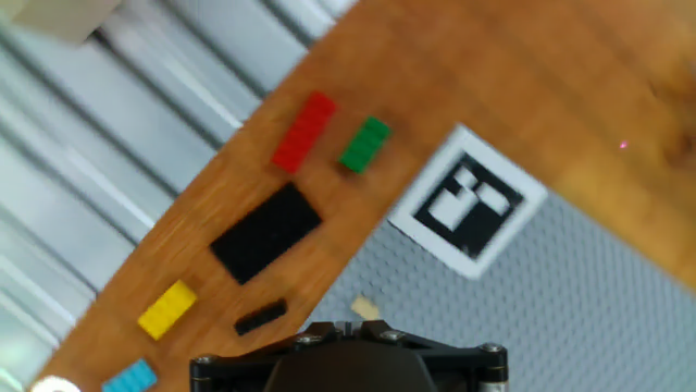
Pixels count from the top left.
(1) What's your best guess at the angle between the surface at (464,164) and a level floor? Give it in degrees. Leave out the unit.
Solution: 1
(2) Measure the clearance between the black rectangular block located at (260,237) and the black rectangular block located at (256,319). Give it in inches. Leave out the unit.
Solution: 0.7
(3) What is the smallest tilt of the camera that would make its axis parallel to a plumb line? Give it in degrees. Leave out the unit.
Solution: 6
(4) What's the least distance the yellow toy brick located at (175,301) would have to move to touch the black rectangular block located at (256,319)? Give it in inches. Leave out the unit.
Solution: 1.1
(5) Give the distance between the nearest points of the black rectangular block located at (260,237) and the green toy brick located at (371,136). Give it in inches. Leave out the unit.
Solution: 1.2
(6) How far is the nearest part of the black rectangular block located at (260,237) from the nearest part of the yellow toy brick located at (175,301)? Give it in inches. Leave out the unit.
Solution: 1.0
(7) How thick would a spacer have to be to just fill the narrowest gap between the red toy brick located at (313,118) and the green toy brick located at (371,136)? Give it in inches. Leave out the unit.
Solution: 0.7
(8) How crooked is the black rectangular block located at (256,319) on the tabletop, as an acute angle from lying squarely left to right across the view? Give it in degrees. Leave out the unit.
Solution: 27
